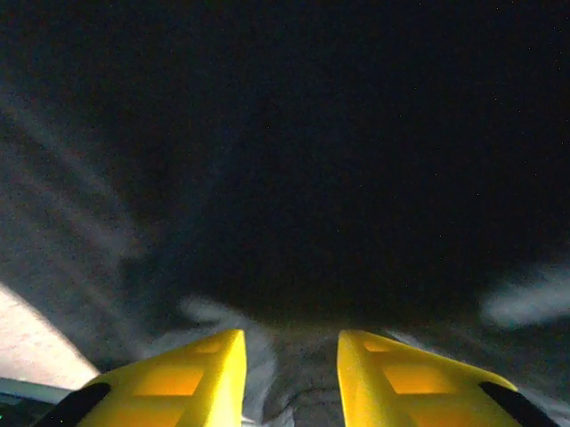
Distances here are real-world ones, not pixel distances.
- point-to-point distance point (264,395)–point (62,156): 0.117m
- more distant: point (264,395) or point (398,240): point (264,395)
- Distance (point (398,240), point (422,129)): 0.029m
